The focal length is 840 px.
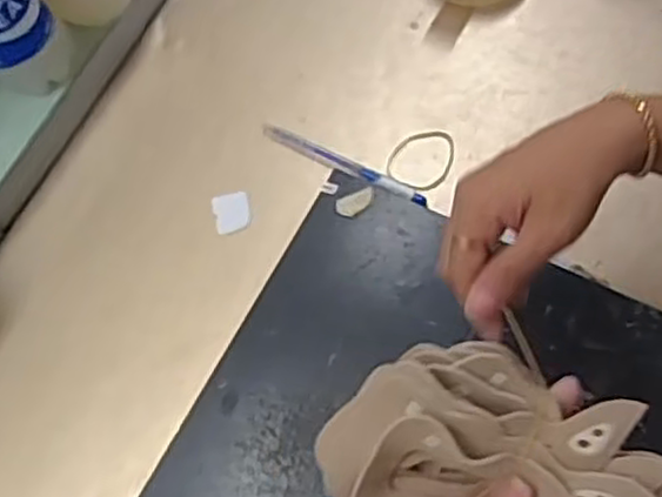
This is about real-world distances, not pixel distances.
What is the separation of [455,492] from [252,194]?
1.072ft

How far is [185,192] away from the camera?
0.63 m

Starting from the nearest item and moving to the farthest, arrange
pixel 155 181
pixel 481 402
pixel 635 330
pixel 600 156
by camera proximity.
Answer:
pixel 481 402 → pixel 600 156 → pixel 635 330 → pixel 155 181

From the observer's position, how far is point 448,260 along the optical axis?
42.8 cm

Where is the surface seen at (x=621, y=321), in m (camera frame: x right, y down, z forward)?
(0.180, 0.045, 0.507)

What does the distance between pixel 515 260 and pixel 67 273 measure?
34.7cm

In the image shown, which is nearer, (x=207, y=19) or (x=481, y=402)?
(x=481, y=402)

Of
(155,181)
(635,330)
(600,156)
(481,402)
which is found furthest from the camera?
(155,181)

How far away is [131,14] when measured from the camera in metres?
0.68

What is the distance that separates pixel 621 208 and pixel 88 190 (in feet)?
1.26

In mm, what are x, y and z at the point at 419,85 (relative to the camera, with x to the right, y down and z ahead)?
(66, -120, 622)

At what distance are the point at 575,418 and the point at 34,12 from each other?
45.9cm

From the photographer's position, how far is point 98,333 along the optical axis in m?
0.60

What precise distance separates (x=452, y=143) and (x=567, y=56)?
0.357 feet

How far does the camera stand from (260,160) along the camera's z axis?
24.69 inches

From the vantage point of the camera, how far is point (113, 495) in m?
0.55

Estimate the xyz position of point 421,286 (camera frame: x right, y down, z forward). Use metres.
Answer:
(0.058, 0.024, 0.538)

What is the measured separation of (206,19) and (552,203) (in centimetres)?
37.0

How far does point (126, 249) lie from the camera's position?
621 millimetres

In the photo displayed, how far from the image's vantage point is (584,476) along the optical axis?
1.046 feet

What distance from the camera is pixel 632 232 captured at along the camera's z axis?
0.56 metres

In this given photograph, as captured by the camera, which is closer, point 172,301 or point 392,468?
point 392,468

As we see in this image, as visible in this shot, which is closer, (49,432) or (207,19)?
(49,432)
